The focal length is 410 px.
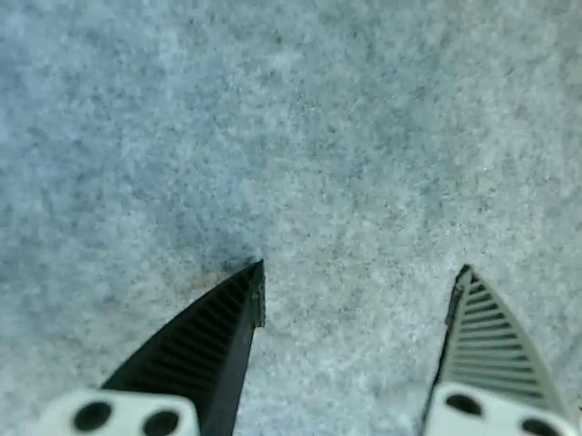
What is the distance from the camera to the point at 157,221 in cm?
11.3

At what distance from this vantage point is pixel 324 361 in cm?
14.0

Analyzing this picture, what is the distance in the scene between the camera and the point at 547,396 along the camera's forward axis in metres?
0.075

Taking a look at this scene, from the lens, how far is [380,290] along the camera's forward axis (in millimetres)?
140

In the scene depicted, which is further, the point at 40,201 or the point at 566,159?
the point at 566,159

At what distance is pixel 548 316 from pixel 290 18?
0.499ft

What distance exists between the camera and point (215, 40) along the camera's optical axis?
0.350 ft

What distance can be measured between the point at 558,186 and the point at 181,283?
0.141 meters

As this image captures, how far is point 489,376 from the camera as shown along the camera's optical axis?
8.0 centimetres

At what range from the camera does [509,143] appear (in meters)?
0.144

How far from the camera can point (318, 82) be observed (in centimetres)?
11.8

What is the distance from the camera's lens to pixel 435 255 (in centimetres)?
14.4

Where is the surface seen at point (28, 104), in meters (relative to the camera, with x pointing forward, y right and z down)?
(0.098, -0.062, -0.027)

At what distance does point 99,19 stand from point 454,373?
11.1cm

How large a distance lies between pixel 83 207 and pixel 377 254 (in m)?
0.089

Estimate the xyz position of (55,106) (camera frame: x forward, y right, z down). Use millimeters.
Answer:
(99, -57, -27)

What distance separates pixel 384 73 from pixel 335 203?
1.64 inches

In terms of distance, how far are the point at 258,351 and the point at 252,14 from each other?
3.89 inches

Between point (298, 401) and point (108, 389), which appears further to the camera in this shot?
point (298, 401)

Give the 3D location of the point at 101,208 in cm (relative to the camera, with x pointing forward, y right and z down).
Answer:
(10.8, -5.0, -0.3)

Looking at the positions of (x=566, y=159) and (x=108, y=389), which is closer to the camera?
(x=108, y=389)

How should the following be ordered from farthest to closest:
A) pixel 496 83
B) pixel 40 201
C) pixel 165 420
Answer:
pixel 496 83, pixel 40 201, pixel 165 420

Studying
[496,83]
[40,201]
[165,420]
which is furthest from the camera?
[496,83]
